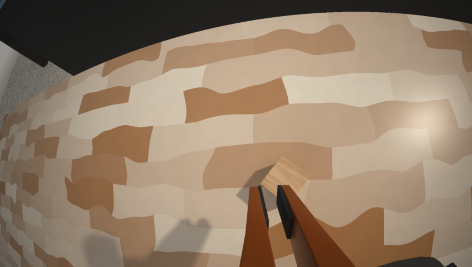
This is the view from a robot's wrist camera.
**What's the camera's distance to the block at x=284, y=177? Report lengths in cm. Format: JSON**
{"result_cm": 16.4}

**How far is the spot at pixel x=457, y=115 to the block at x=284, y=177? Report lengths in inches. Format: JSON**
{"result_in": 8.6}

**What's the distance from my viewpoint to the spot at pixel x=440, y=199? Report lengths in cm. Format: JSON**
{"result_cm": 14.0}

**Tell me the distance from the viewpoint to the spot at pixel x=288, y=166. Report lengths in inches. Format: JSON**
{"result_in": 6.5}

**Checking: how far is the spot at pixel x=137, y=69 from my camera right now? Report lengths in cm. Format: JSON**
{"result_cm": 28.0}

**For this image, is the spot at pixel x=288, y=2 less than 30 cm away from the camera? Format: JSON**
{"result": false}

